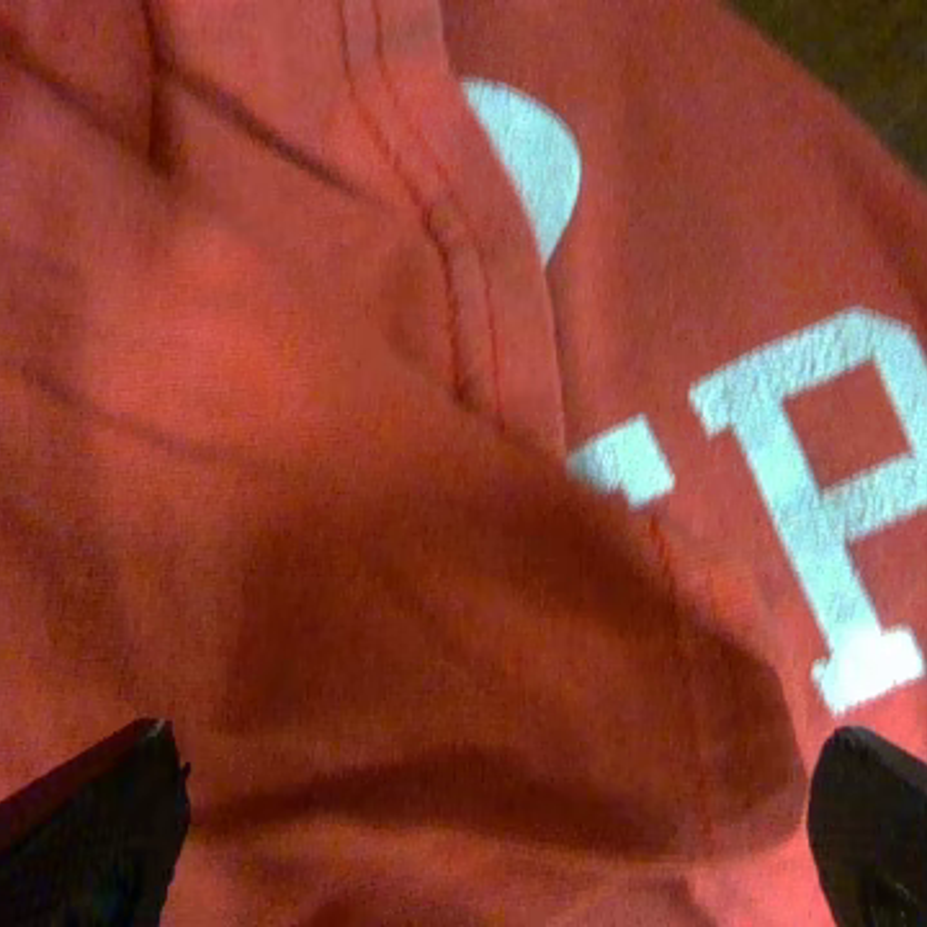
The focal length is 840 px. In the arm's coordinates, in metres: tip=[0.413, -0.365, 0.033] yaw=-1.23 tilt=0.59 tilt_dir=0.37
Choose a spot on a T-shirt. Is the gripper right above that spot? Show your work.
T-shirt: pixel (377, 384)
Where the gripper would land: (498, 745)
Gap right in the picture ≈ -0.018 m
Gap up in the picture ≈ 0.049 m
Picture right, in the arm's axes = (cos(yaw), sin(yaw)) = (cos(-1.23), sin(-1.23)) = (0.334, -0.942)
Picture up, in the arm's axes = (-sin(yaw), cos(yaw)) = (0.942, 0.334)
Move = gap right × picture right + gap up × picture up = -0.018 × (0.334, -0.942) + 0.049 × (0.942, 0.334) = (0.040, 0.033) m
Target = tip + move = (0.413, -0.365) + (0.040, 0.033) = (0.453, -0.332) m
Length of the move = √(0.040² + 0.033²) = 0.052 m
Lined up (within 0.02 m)? 0.052 ≥ 0.02, so no
